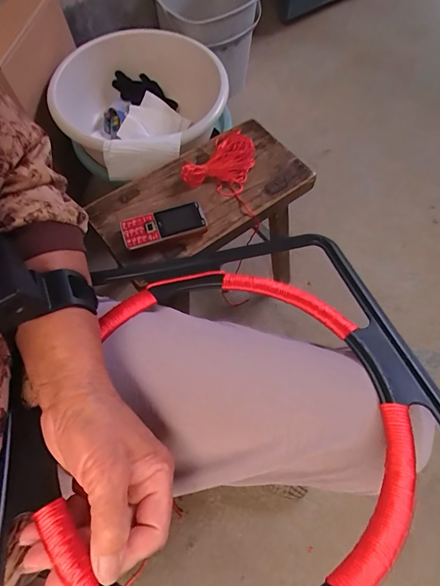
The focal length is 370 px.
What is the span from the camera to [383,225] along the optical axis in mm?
1273

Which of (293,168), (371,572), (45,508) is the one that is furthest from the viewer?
(293,168)

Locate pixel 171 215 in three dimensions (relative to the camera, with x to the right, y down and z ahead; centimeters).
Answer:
(-7.7, -12.3, 59.2)

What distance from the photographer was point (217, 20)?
1095 millimetres

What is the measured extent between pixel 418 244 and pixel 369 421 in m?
1.027

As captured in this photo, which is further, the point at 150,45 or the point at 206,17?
the point at 206,17

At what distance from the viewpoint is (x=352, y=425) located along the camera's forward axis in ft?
0.926

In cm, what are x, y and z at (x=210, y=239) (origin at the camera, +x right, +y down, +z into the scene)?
(-1.5, -8.8, 61.4)

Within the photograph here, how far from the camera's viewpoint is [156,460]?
0.257 meters

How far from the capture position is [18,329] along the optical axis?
0.932 feet

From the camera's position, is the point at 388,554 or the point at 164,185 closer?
the point at 388,554

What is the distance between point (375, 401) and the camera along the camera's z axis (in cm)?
28.6

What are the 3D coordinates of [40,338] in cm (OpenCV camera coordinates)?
(-13.2, 3.4, 27.5)

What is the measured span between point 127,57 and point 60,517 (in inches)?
40.70

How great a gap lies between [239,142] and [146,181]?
0.179 meters

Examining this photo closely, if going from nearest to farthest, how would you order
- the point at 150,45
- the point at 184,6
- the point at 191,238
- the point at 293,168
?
the point at 191,238
the point at 293,168
the point at 150,45
the point at 184,6

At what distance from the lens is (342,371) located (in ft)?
1.012

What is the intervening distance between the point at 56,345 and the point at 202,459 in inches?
5.66

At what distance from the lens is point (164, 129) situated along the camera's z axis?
0.916 m

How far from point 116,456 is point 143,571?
582mm

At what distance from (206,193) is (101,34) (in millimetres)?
652

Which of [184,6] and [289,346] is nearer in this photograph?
[289,346]

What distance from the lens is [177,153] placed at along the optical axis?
72.8cm
